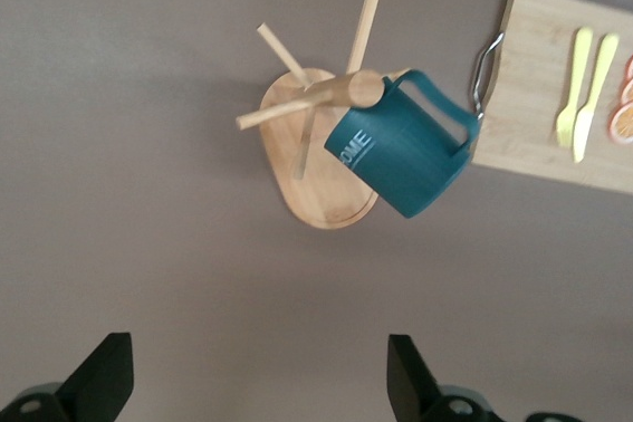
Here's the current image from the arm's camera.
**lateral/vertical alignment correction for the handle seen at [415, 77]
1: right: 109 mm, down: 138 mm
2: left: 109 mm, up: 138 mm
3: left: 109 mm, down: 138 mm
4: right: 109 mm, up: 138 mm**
4

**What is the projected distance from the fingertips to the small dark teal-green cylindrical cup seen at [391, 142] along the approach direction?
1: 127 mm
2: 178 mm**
2

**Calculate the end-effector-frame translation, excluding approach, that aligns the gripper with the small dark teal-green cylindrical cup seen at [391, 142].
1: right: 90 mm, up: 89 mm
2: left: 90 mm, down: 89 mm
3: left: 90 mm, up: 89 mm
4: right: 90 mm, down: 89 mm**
1

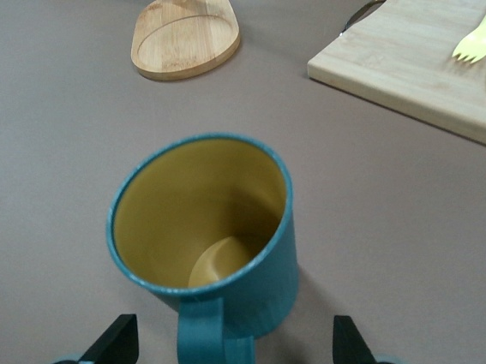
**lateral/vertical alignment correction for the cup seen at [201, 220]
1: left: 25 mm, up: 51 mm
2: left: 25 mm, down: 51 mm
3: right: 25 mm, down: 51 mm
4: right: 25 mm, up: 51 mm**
1

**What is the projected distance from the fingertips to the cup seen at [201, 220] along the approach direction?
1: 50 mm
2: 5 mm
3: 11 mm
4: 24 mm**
1

